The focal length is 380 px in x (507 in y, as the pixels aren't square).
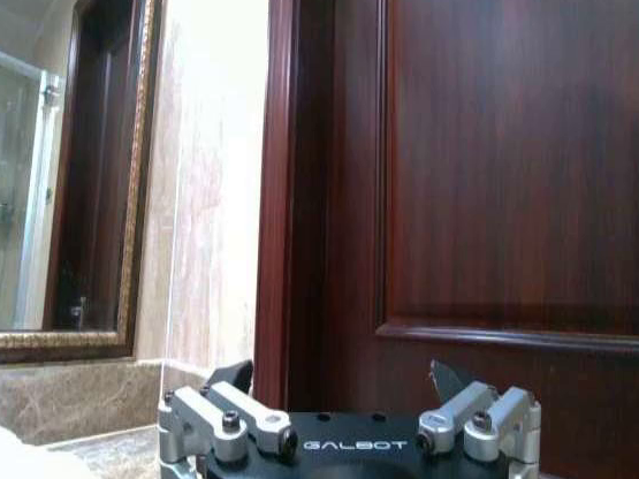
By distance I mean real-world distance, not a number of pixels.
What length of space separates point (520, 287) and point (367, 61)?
432mm

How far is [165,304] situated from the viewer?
961mm

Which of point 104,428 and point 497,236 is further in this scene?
point 104,428

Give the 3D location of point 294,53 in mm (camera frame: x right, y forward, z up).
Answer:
(-49, 740, 275)

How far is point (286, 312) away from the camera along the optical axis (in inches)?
26.56

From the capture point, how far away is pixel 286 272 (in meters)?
0.684

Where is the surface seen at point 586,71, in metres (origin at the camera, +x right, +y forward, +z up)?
(0.352, 0.488, 0.166)

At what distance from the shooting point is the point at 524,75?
54.2cm

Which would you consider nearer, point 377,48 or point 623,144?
point 623,144

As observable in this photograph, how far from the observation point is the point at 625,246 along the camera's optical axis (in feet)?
1.435

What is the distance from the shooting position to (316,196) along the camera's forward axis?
2.451 ft

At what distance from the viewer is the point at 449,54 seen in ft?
2.055

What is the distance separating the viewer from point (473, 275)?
55.5cm

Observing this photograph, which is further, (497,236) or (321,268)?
(321,268)

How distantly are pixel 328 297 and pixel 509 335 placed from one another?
0.332 meters

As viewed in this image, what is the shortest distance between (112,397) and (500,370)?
800mm

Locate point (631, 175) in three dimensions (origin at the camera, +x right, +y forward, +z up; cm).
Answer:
(37.4, 44.2, 5.7)

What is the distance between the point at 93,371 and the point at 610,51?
3.327 ft

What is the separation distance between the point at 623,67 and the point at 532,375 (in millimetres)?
312

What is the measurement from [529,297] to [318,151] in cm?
43.3

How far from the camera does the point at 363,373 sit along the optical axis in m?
0.658
